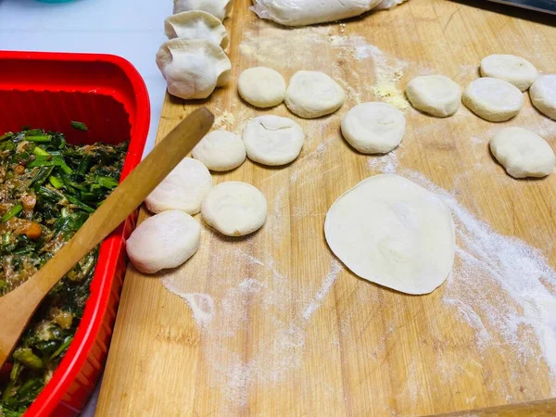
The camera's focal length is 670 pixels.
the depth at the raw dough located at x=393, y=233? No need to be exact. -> 0.44 m
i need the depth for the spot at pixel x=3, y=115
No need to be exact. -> 0.46 m
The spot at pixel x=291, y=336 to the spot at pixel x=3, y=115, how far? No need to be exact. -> 0.25 m
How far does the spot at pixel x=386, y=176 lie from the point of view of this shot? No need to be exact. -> 0.47 m
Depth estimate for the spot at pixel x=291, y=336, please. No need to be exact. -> 0.40 m
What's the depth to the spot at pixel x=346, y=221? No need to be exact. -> 0.45 m
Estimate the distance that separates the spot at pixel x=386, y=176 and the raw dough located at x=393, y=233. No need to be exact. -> 0.05 m
